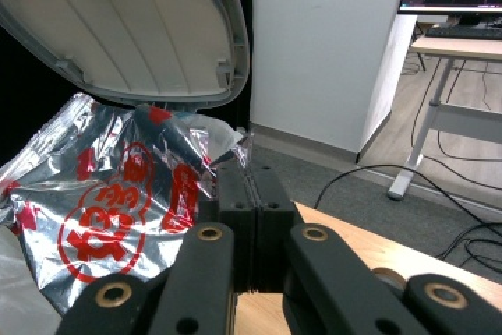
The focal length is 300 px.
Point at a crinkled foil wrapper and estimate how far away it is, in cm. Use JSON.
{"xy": [96, 191], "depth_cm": 14.2}
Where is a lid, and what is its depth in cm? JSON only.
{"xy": [152, 52], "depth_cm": 25.2}
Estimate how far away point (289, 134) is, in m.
1.97
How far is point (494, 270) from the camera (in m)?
1.16
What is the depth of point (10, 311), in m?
0.17
